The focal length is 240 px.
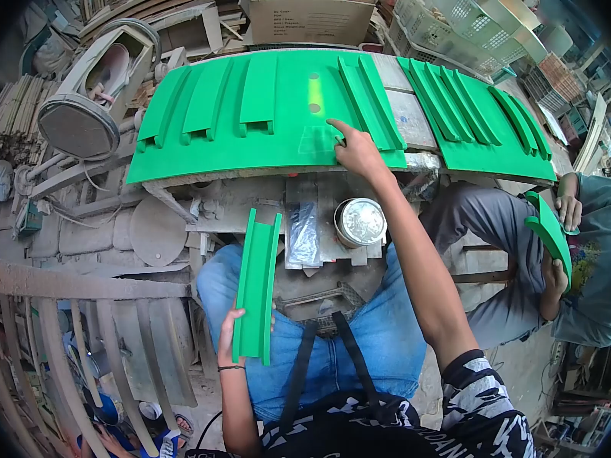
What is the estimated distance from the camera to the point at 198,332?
802mm

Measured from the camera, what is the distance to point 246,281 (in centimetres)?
43.6

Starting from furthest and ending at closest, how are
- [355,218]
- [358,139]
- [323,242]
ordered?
[323,242] → [355,218] → [358,139]

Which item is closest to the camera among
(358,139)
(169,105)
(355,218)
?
(358,139)

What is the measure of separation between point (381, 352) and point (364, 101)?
1.757ft

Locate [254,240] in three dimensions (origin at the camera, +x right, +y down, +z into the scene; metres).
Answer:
(-0.103, 0.022, 0.464)

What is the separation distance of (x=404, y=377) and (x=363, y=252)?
1.333 ft

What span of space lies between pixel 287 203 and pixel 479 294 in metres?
1.126

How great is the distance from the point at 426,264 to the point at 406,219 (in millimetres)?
67

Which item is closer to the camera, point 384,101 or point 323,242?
point 384,101

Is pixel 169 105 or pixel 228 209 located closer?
pixel 169 105

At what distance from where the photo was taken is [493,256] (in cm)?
101.9

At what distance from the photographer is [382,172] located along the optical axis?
32.1cm

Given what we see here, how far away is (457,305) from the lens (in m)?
0.243

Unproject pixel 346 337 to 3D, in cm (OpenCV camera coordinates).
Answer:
(8.4, 22.4, 44.6)

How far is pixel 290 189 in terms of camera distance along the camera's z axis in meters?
0.752

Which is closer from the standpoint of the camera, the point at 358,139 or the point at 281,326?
the point at 358,139

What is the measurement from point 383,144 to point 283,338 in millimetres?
432

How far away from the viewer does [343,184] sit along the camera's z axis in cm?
77.6

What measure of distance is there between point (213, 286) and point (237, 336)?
14.6 centimetres

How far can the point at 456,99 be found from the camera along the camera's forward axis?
0.480 meters

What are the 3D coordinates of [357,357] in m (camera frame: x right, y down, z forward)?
(0.099, 0.247, 0.397)

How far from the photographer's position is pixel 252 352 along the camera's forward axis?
0.380 m
